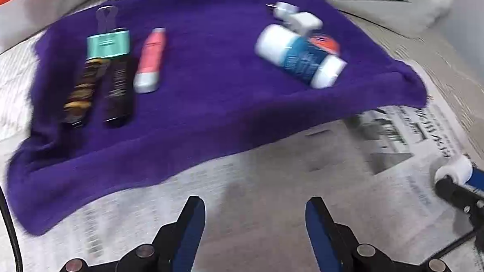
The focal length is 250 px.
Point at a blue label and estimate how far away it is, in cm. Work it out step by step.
Pixel: (303, 58)
Endpoints: (287, 49), (318, 69)
Size in pixels = √((318 - 287)² + (69 - 49)²) = 37 px
Real size ≈ 3.1 cm
Depth = focal length · real size / size in pixels = 250 · 3.1 / 37 = 20.9 cm
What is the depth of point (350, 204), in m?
0.171
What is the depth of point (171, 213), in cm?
15.1
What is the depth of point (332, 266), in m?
0.074
